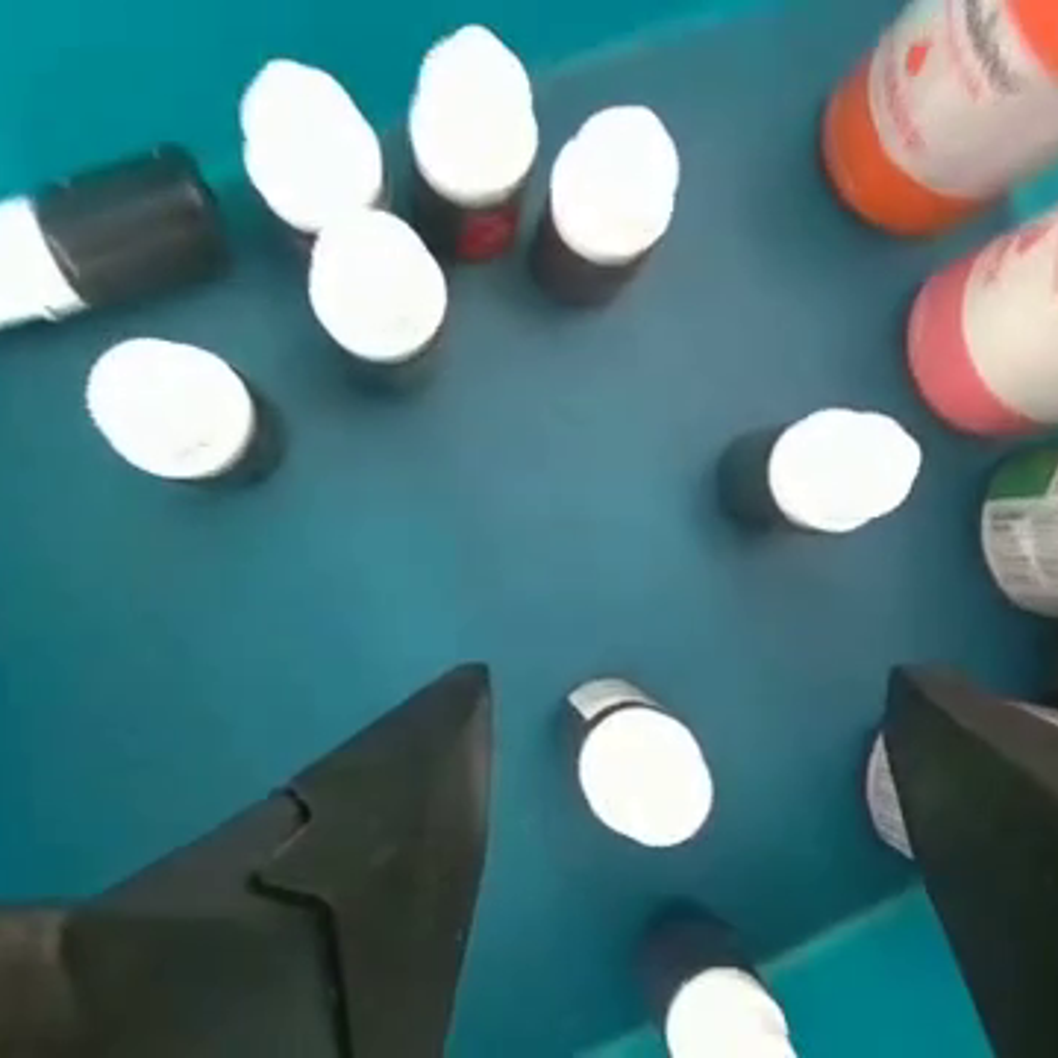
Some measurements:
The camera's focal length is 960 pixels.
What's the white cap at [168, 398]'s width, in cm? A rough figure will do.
2
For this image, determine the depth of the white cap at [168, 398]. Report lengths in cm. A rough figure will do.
12
